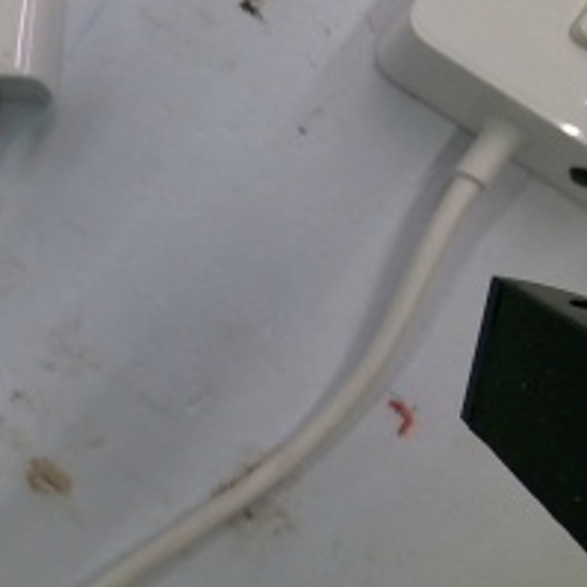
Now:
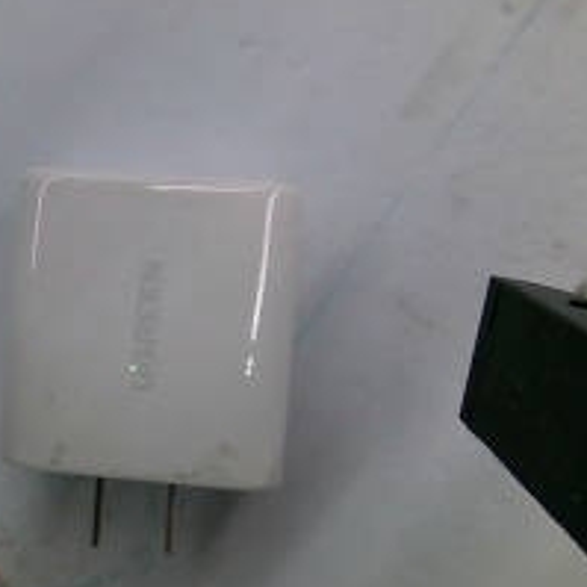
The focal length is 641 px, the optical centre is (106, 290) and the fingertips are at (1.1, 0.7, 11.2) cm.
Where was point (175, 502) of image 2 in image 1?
[0, 107]
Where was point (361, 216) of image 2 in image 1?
out of view
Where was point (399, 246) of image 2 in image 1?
out of view
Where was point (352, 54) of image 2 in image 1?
out of view
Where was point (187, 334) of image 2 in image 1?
out of view
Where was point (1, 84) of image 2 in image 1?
out of view
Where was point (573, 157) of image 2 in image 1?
out of view
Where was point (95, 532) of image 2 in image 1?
out of view
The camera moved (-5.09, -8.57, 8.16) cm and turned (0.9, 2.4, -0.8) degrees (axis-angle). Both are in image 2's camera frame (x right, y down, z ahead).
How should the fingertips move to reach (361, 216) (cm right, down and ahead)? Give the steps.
In image 1: out of view, so can't triangulate
Estimated depth ≈ 12.0 cm
Right of the camera = (x - centre x) * depth / focal length = (361 - 106) * 12.0 / 641 = 4.8 cm
Down from the camera = (y - centre y) * depth / focal length = (216 - 290) * 12.0 / 641 = -1.4 cm
Offset = (right, down, depth) - fingertips = (4.8, -1.4, 12.0) - (1.1, 0.7, 11.2) = (3.7, -2.1, 0.8) cm
Between the fingers? maybe
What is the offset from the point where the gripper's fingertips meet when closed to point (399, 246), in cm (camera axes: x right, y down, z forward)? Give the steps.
In image 1: out of view, so can't triangulate
Estimated depth ≈ 11.9 cm
Right of the camera = (x - centre x) * depth / focal length = (399 - 106) * 11.9 / 641 = 5.4 cm
Down from the camera = (y - centre y) * depth / focal length = (246 - 290) * 11.9 / 641 = -0.8 cm
Offset = (right, down, depth) - fingertips = (5.4, -0.8, 11.9) - (1.1, 0.7, 11.2) = (4.3, -1.5, 0.7) cm
Between the fingers? maybe
